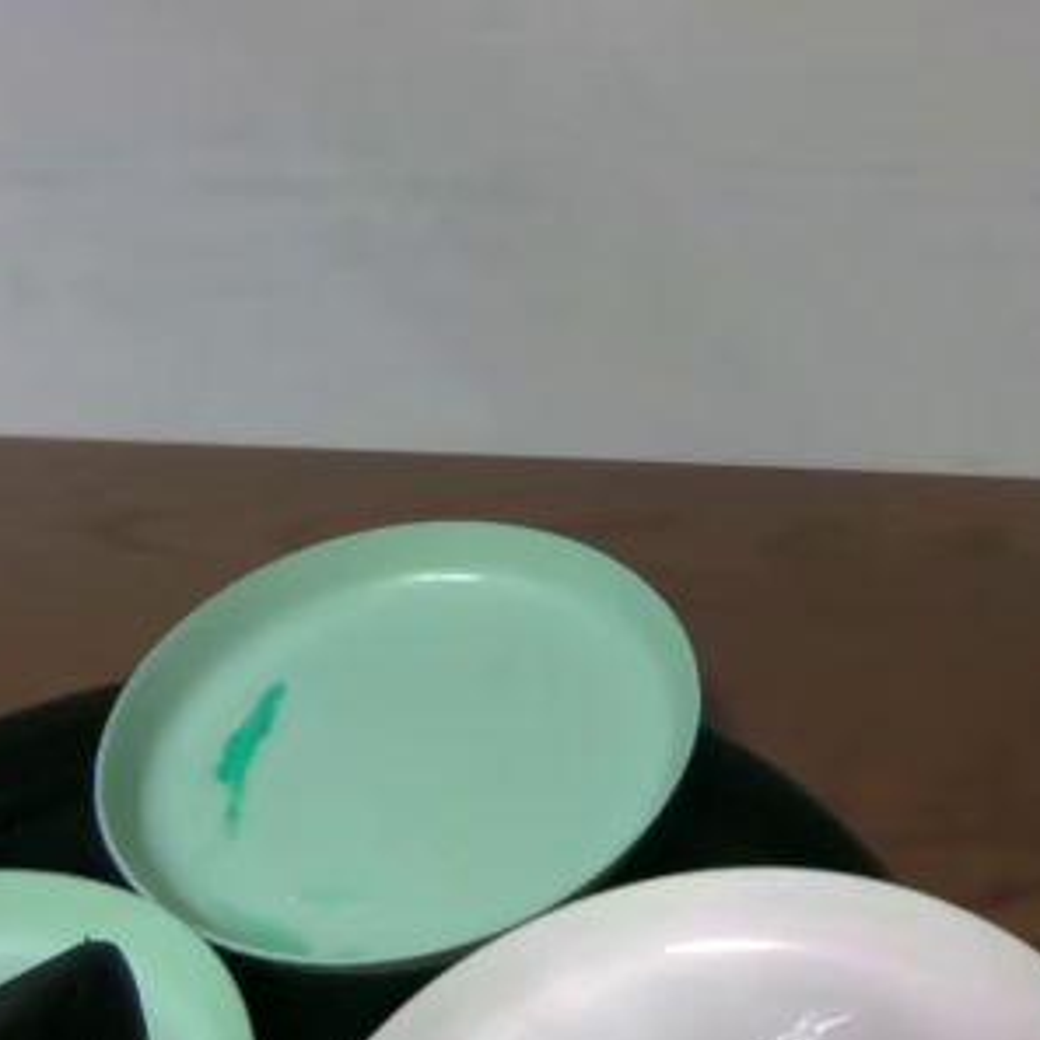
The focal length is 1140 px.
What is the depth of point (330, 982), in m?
0.301
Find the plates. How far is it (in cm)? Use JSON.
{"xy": [404, 733], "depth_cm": 37.4}
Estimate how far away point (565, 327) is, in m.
0.581
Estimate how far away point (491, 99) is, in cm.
53.0
